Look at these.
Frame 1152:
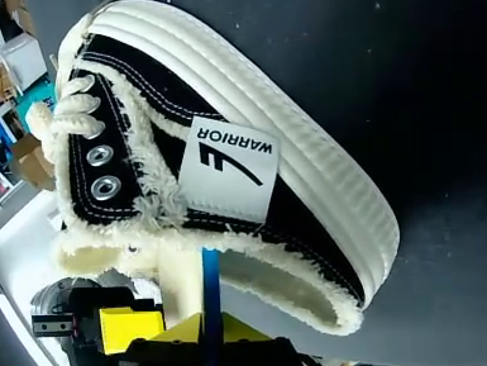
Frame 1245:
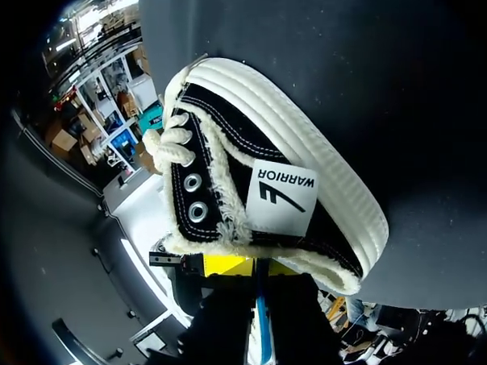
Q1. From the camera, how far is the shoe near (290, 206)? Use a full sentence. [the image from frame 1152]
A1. The shoe near (290, 206) appears at a camera distance of 3.8 inches.

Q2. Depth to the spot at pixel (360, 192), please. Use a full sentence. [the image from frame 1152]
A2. Judging by eye, the spot at pixel (360, 192) is 4.0 inches from the camera.

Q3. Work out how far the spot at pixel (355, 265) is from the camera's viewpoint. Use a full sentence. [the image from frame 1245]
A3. The spot at pixel (355, 265) is at a depth of 2.9 inches.

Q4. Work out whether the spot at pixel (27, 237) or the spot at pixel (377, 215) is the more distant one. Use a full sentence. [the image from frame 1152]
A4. For the spot at pixel (27, 237) versus the spot at pixel (377, 215), the deeper object is the spot at pixel (27, 237).

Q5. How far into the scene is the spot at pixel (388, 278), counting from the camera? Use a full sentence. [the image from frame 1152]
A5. The estimated depth of the spot at pixel (388, 278) from the camera is 5.3 inches.

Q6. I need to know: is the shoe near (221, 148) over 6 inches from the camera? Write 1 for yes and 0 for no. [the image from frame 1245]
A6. 0

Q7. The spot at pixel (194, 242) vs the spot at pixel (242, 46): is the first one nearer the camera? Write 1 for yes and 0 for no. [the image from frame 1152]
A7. 1

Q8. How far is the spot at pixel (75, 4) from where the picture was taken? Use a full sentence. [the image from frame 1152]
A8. From the lens, the spot at pixel (75, 4) is about 7.0 inches away.

